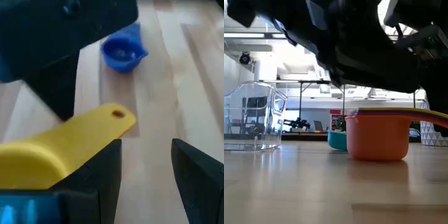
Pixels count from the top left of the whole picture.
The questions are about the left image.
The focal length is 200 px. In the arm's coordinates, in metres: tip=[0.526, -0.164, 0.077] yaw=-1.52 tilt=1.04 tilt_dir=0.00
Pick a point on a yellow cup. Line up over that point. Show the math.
Yellow cup: at (24, 158)
Spot straight below the gripper: (135, 196)
Offset right in the image ~ -0.073 m
Offset up in the image ~ 0.002 m
Image right, in the arm's axes = (cos(yaw), sin(yaw)) = (cos(-1.52), sin(-1.52)) = (0.051, -0.999)
Image up, in the arm's axes = (-sin(yaw), cos(yaw)) = (0.999, 0.051)
Move = offset right * image right + offset up * image up = -0.073 * (0.051, -0.999) + 0.002 * (0.999, 0.051) = (-0.002, 0.073) m
New position = tip + move = (0.526, -0.164) + (-0.002, 0.073) = (0.524, -0.091) m
Distance to move = sqrt((-0.002)**2 + 0.073**2) = 0.073 m
Lined up to begin with (within 0.02 m)? 0.073 >= 0.02, so no
